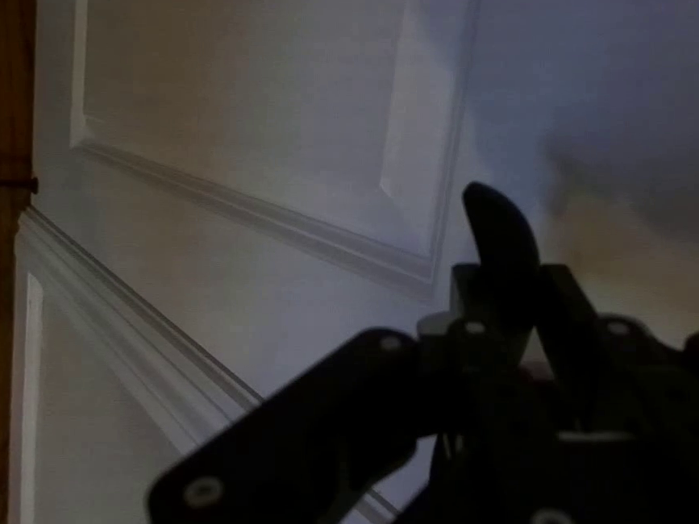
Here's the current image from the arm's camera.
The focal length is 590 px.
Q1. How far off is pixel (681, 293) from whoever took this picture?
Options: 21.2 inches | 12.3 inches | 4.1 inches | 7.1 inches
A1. 7.1 inches

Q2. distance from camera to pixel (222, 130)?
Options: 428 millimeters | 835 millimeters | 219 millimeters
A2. 428 millimeters

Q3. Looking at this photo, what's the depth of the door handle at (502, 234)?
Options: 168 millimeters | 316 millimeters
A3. 168 millimeters

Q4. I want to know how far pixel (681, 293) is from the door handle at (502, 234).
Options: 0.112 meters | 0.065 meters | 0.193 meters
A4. 0.065 meters

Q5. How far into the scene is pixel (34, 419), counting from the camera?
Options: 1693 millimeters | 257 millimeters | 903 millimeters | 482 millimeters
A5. 903 millimeters

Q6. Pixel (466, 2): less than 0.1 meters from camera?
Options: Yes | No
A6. No

